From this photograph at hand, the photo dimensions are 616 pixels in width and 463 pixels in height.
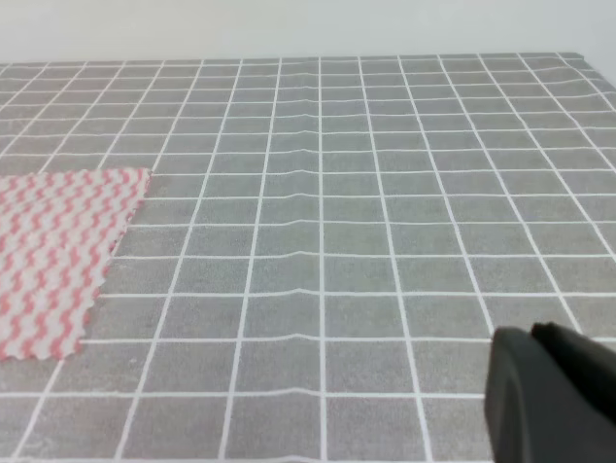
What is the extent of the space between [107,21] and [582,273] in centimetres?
66.6

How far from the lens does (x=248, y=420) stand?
30.2 cm

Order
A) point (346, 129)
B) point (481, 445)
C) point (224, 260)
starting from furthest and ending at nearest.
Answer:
point (346, 129) → point (224, 260) → point (481, 445)

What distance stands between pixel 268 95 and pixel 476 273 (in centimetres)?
38.1

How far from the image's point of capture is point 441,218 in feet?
1.532

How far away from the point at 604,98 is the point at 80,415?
2.058ft

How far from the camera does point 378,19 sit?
2.596 feet

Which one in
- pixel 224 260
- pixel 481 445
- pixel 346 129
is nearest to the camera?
pixel 481 445

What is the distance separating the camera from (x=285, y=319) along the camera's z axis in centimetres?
36.7

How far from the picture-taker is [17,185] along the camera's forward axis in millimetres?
518

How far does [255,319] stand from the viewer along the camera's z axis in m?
0.367

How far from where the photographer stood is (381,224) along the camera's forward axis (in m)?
0.460

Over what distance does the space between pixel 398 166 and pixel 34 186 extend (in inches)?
12.68

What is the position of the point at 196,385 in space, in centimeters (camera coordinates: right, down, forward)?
(-6.1, 8.4, 32.1)

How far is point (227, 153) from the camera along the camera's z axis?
0.570 m

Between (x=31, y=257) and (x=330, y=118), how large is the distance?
0.338 m

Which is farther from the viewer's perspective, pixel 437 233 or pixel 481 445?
pixel 437 233

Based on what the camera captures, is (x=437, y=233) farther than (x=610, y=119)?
No

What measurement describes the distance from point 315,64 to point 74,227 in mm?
439

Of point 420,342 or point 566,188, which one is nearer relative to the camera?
point 420,342

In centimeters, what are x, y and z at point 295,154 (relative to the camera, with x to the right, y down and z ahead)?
(-1.2, -7.4, 56.6)

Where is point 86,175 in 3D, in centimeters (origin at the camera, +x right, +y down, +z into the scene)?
(-19.8, -5.0, 53.1)

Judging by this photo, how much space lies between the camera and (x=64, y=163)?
55.5 centimetres
